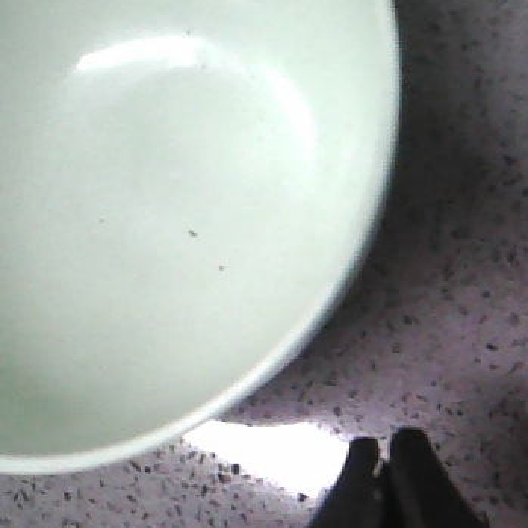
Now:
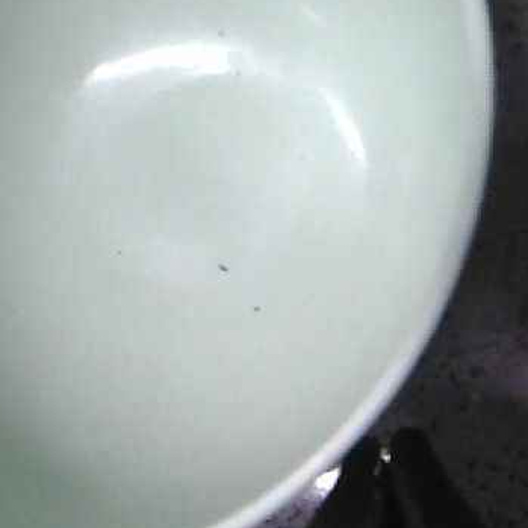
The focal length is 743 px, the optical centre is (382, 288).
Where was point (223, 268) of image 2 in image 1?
[192, 234]
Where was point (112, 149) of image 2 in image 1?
[93, 133]
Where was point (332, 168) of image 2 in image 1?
[285, 149]
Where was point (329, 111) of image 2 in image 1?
[282, 100]
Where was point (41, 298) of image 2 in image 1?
[32, 262]
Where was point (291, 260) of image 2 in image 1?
[250, 228]
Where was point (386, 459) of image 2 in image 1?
on the gripper
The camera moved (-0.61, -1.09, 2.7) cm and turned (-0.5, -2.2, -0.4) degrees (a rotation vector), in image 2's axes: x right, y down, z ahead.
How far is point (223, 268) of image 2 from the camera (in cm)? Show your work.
Match in image 1: (192, 234)
Lens distortion: small
With the camera's turn undone = (192, 234) rotated by (0.5, 2.2, 0.4) degrees = (222, 227)
Shift in y = 227 - 268 = -41 px
Pixels from centre = 227 - 288 = -61 px
Depth = (focal length · move down - pixels from centre · move ahead) / shift = (743 · (-1.09) - (-61) · 2.7) / (-41) = (-809.87 - (-164.7)) / (-41) = -645.17 / (-41) = 15.7 cm
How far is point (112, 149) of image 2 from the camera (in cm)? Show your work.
Match in image 1: (93, 133)
Lens distortion: small
With the camera's turn undone = (93, 133) rotated by (0.5, 2.2, 0.4) degrees = (126, 127)
Shift in y = 127 - 149 = -22 px
Pixels from centre = 127 - 288 = -161 px
Depth = (focal length · move down - pixels from centre · move ahead) / shift = (743 · (-1.09) - (-161) · 2.7) / (-22) = (-809.87 - (-434.7)) / (-22) = -375.17 / (-22) = 17.1 cm
